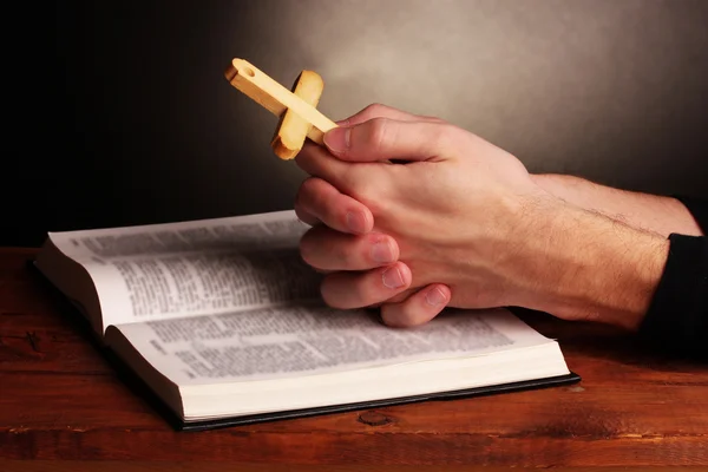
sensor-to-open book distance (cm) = 82
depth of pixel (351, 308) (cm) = 84
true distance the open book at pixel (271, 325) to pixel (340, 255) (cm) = 5
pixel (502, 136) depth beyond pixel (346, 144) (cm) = 35
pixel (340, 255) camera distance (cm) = 81
